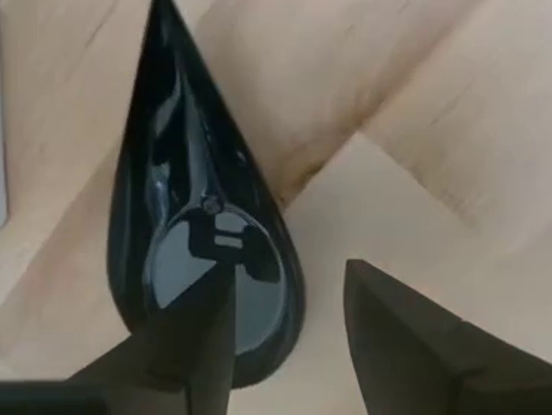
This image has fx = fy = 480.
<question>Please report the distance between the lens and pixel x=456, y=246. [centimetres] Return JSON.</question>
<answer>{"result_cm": 11.3}</answer>
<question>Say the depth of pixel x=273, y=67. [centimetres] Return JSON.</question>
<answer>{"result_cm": 11.1}</answer>
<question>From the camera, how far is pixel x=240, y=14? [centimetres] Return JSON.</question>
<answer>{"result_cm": 10.9}</answer>
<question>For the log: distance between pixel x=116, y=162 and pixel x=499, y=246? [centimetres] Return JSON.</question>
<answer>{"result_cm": 9.5}</answer>
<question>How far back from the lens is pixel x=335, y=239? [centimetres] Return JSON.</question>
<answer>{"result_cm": 11.7}</answer>
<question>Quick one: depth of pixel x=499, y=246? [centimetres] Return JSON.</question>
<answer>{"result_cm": 11.1}</answer>
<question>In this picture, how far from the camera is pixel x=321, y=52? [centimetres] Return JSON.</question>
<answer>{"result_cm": 10.8}</answer>
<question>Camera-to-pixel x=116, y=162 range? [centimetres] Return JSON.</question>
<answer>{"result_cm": 12.2}</answer>
